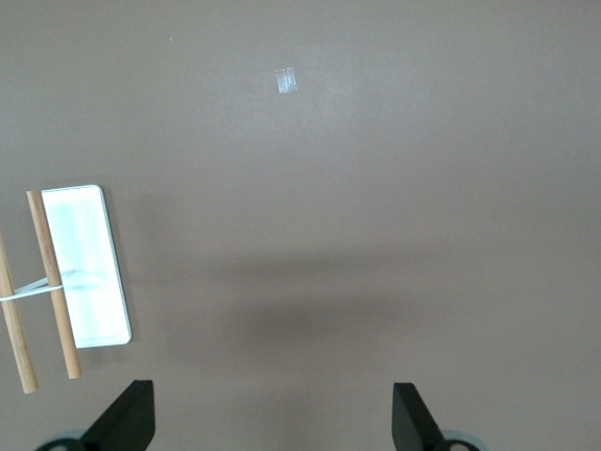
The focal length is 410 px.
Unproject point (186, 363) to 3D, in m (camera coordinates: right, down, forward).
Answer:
(-0.176, 0.213, 0.615)

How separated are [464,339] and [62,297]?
0.55 m

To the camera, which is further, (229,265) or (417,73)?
(229,265)

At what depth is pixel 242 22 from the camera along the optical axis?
534 millimetres

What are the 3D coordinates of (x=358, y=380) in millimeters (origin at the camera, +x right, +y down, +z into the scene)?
(88, 236, 608)

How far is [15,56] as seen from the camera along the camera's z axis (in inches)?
21.77

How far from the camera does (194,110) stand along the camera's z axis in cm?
55.4

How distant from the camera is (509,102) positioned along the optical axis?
0.54 meters

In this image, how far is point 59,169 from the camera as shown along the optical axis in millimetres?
574

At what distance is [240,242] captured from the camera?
22.87 inches

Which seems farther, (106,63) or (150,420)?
(106,63)

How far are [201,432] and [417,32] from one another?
0.67 m

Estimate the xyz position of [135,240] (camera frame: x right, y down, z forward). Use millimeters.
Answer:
(-241, 22, 586)

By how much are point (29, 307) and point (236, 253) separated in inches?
13.13

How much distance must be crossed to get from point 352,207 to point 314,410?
32.2 centimetres

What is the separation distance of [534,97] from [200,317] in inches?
21.89

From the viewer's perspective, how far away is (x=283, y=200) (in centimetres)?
56.9

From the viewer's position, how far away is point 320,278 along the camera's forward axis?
584 mm

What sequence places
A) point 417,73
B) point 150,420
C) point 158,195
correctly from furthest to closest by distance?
point 158,195, point 417,73, point 150,420

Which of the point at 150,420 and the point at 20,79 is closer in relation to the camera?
the point at 150,420

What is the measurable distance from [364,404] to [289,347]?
14.9 centimetres

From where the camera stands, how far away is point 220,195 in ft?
1.87

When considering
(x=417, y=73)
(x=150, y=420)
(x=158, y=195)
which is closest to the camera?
(x=150, y=420)
